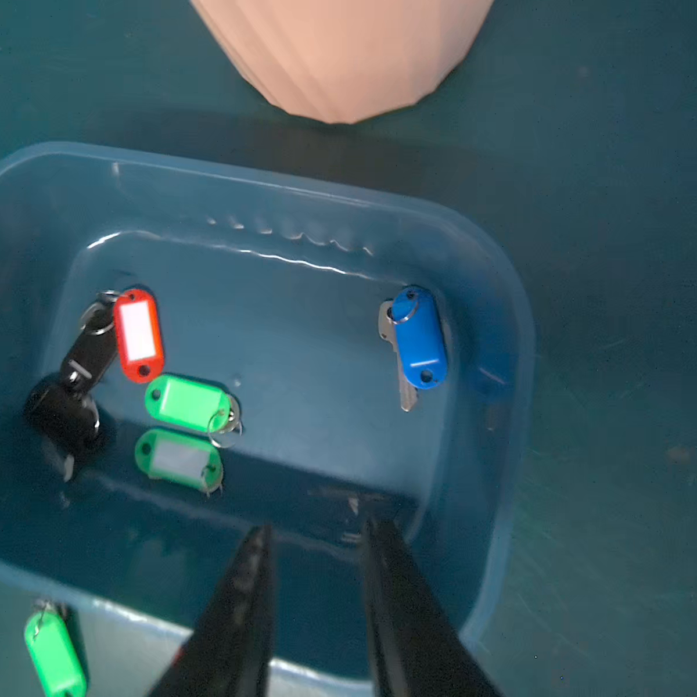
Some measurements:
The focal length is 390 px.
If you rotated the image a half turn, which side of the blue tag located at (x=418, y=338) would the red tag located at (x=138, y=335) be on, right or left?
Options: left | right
right
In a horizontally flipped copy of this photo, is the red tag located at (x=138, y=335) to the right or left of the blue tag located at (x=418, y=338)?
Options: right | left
right
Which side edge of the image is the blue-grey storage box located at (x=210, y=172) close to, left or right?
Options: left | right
left
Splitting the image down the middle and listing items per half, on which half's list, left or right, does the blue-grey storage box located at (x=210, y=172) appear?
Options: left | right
left
